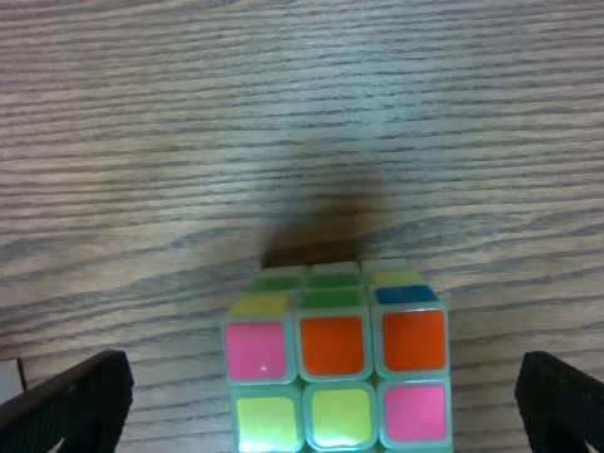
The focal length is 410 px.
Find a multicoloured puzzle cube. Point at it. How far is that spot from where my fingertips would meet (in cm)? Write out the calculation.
Where the fingertips would meet: at (316, 374), depth ≈ 9.5 cm
Multicoloured puzzle cube: at (336, 332), depth ≈ 9.9 cm
Ahead = object depth − fingertip depth = 9.9 − 9.5 = 0.4 cm
Right of the fingertips ≈ 0.5 cm
Down from the fingertips ≈ -0.9 cm
Straight-line distance = √(ahead² + right² + down²) = √(0.4² + 0.5² + (-0.9)²) = 1.1 cm
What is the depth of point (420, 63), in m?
0.144
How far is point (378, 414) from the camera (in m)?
0.101
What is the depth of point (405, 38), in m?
0.143
